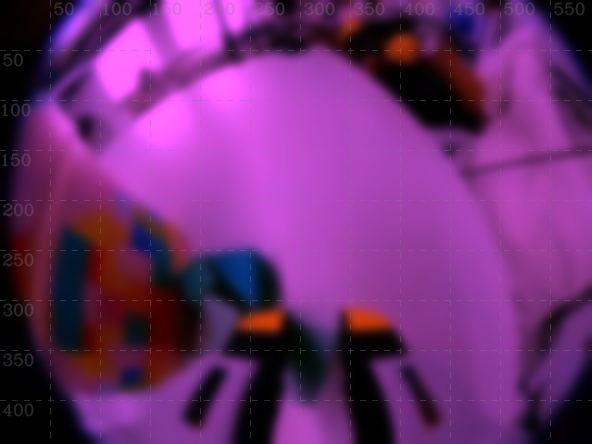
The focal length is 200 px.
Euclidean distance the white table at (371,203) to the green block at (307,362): 0.134 m.
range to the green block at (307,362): 0.111 m.
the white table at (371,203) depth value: 0.155 m.
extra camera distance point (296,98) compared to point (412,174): 0.097 m.
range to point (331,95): 0.247 m.
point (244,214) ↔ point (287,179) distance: 0.051 m.
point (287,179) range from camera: 0.184 m.
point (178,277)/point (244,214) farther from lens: Point (244,214).
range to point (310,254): 0.146 m.
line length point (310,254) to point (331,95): 0.240 m.
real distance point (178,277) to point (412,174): 0.220 m.
